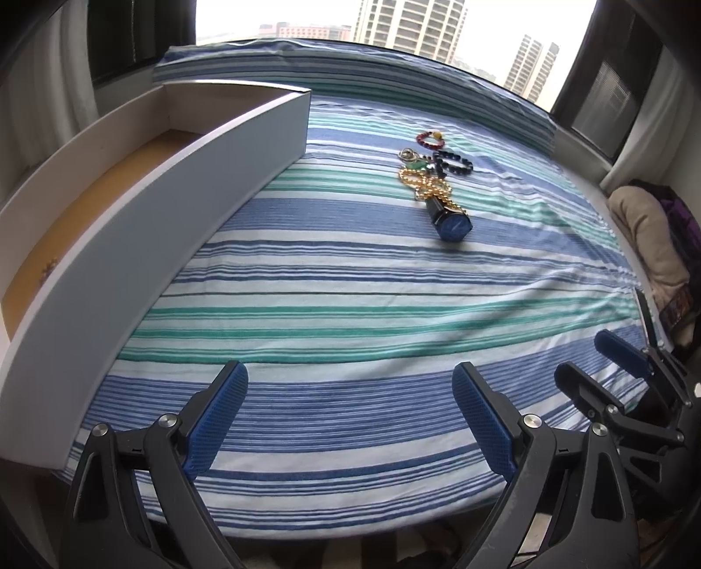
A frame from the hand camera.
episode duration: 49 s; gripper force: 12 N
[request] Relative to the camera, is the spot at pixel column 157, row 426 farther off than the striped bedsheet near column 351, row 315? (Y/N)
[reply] N
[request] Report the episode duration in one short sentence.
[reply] The episode duration is 49 s.
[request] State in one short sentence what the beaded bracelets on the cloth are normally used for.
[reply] They are normally worn around the wrist as jewellery.
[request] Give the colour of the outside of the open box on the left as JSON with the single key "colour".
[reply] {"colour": "white"}
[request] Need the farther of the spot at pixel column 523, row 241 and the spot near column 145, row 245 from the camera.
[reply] The spot at pixel column 523, row 241
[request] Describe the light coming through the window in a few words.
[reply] Bright, hazy daylight.
